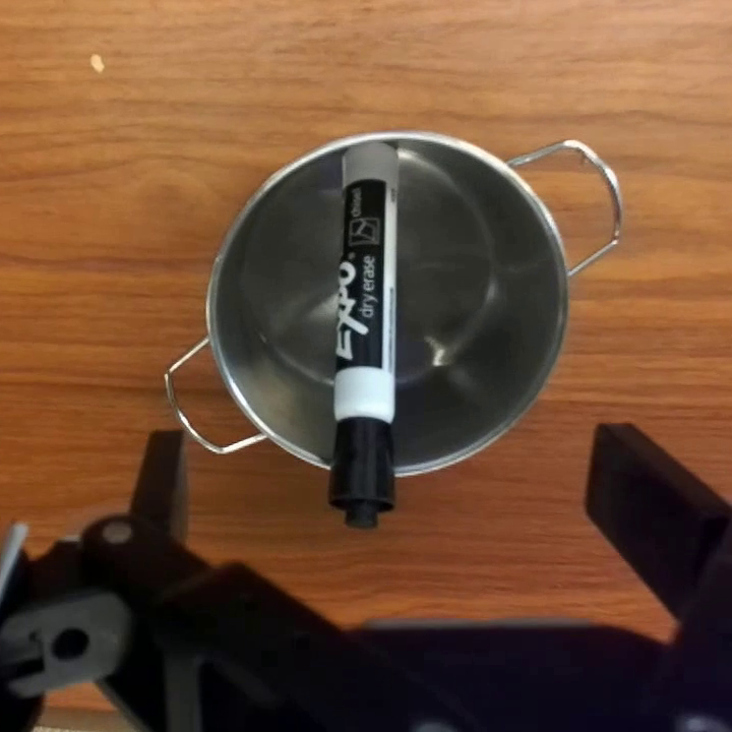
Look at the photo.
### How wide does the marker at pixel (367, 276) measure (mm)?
The true width of the marker at pixel (367, 276) is 16 mm.

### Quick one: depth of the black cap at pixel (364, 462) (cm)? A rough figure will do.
From the lens, the black cap at pixel (364, 462) is about 19 cm away.

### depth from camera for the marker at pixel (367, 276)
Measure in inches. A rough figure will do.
The distance from the camera to the marker at pixel (367, 276) is 8 in.

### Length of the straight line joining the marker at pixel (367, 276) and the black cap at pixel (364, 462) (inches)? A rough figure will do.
Straight-line distance, the marker at pixel (367, 276) to the black cap at pixel (364, 462): 2 in.

